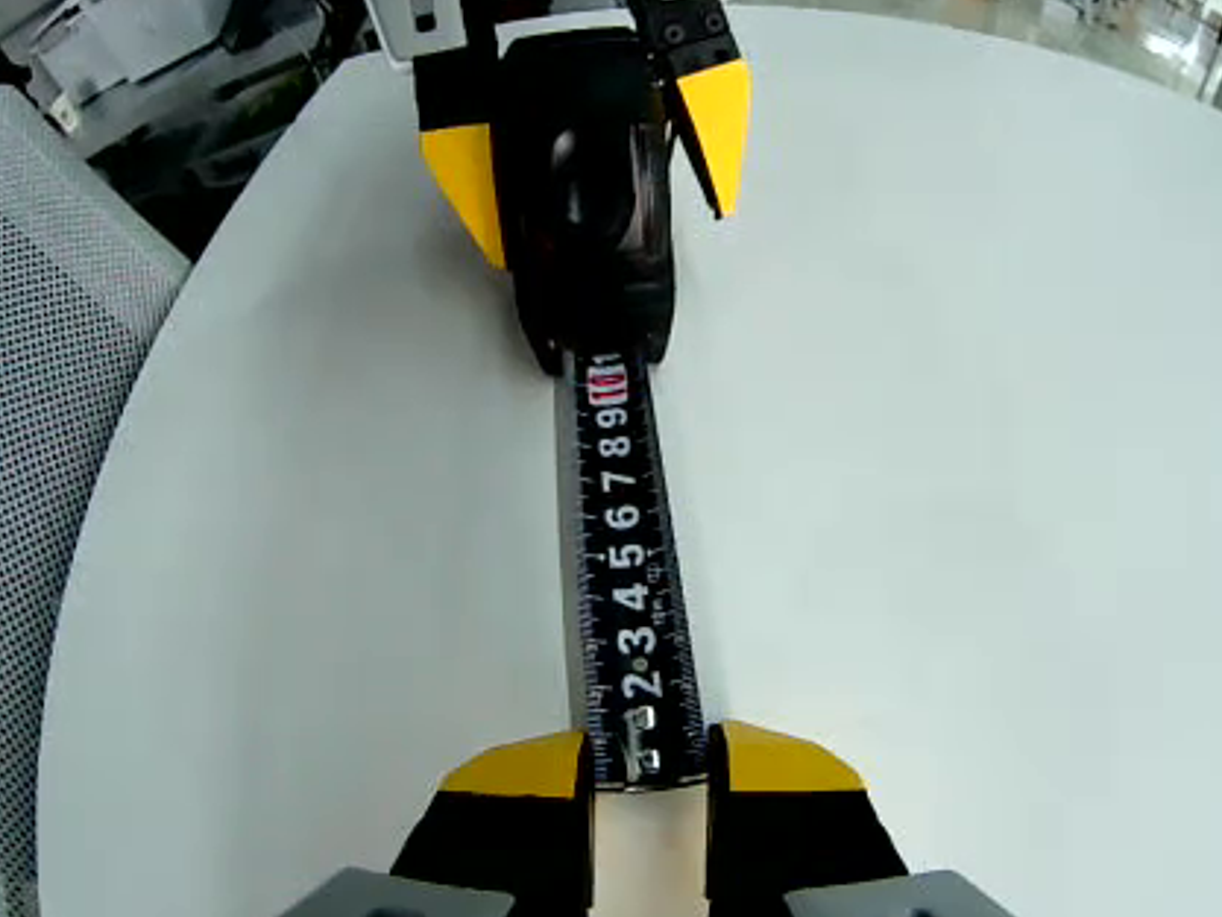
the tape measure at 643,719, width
0.9 inches

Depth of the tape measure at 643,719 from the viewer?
4.3 inches

